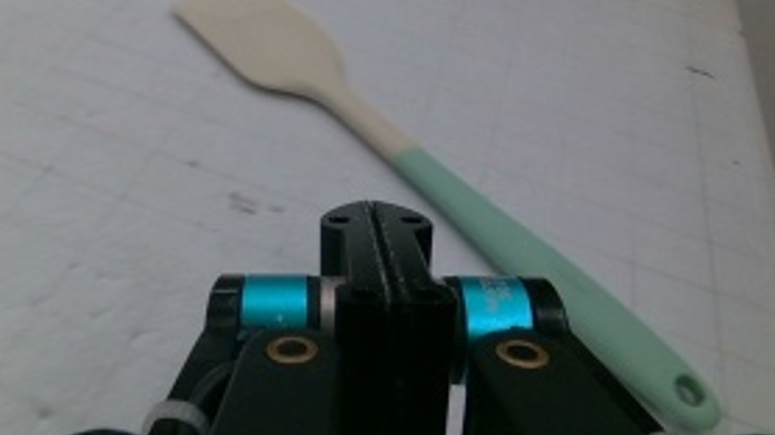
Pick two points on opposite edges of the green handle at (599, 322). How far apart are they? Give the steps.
True size ≈ 10.6 cm
Endpoints: (408, 151), (713, 424)
Apparent size = √((713 - 408)² + (424 - 151)²) = 409 px
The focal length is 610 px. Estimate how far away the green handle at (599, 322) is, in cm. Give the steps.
Distance from the camera = focal length × true size / apparent size = 610 × 10.6 / 409 = 15.8 cm
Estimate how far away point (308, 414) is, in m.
0.06
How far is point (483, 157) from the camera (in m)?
0.20
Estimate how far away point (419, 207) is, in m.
0.18
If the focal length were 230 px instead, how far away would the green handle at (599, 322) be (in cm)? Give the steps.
Distance from the camera = focal length × true size / apparent size = 230 × 10.6 / 409 = 6.0 cm
